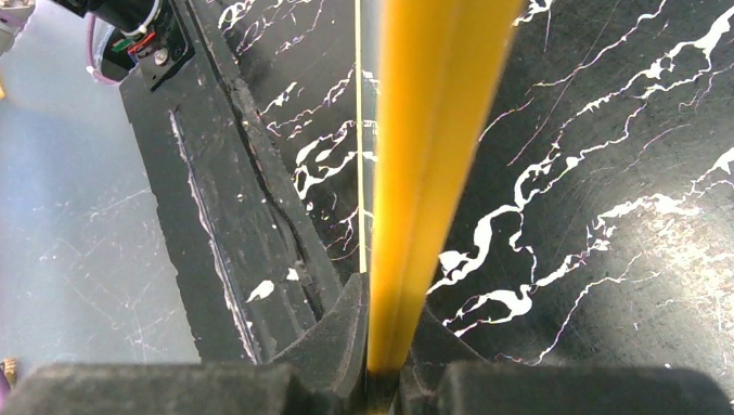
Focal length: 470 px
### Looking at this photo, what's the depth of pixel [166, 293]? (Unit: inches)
17.3 in

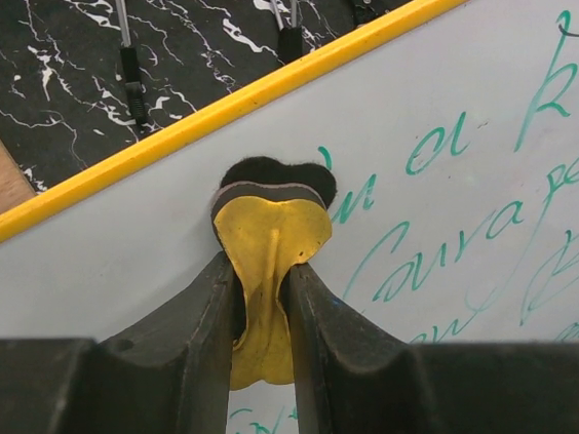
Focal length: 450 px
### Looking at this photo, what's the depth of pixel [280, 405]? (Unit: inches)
8.9 in

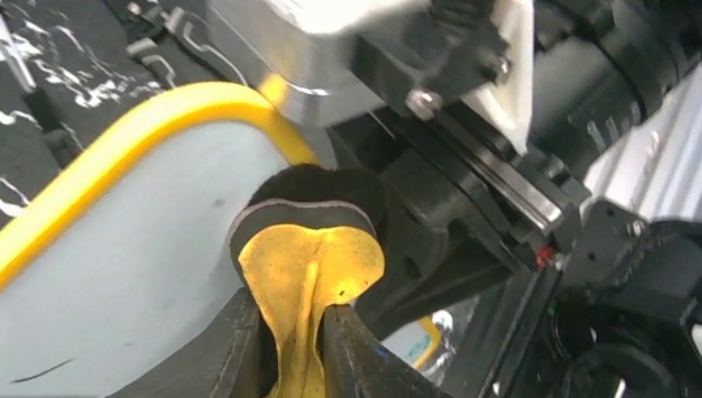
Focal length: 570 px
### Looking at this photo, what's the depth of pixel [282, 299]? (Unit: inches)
4.9 in

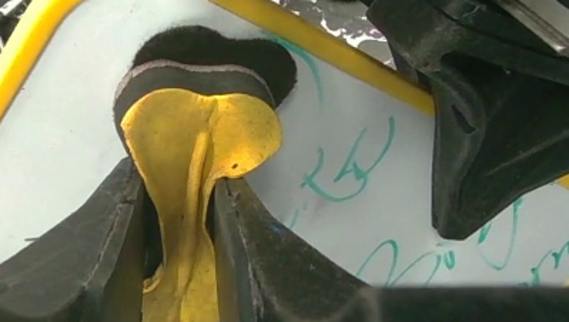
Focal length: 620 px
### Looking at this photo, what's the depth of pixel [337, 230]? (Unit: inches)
7.8 in

